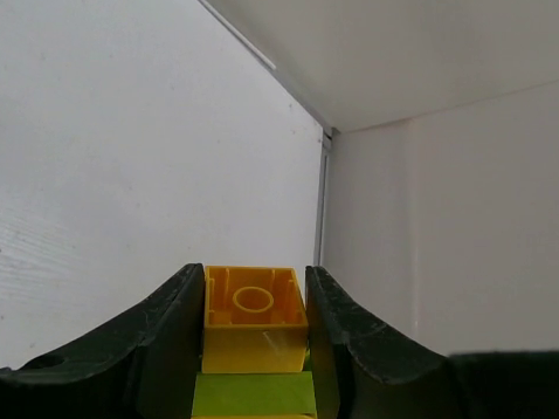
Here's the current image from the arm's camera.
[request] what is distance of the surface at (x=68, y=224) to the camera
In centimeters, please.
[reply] That's 41.0 cm.
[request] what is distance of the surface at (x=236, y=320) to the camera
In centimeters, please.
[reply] That's 13.1 cm.
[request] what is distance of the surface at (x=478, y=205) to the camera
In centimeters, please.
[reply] That's 75.1 cm.
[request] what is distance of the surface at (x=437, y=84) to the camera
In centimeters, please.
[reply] That's 78.1 cm.
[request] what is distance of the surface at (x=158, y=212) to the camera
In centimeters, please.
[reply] That's 50.2 cm.
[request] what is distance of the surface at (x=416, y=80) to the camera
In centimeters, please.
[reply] That's 77.3 cm.
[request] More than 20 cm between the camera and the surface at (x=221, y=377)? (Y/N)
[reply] N
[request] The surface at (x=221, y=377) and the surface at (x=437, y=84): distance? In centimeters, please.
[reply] roughly 75.1 cm
